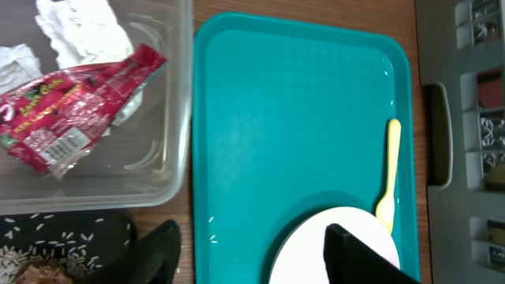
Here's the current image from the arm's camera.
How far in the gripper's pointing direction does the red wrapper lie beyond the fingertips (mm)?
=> roughly 121mm
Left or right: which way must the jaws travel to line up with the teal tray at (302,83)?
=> right
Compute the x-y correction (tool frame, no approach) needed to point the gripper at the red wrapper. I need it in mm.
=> left by 154mm, up by 5mm
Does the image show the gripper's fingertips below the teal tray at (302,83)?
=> yes
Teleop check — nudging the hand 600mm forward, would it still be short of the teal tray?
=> no
